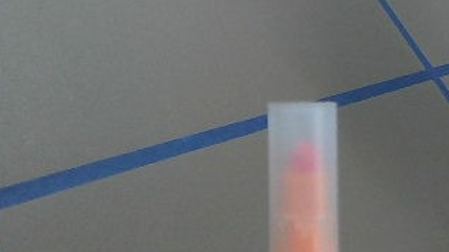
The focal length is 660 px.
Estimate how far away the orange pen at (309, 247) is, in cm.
14.6
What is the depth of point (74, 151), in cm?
34.4
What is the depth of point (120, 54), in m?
0.400
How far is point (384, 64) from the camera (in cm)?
54.1
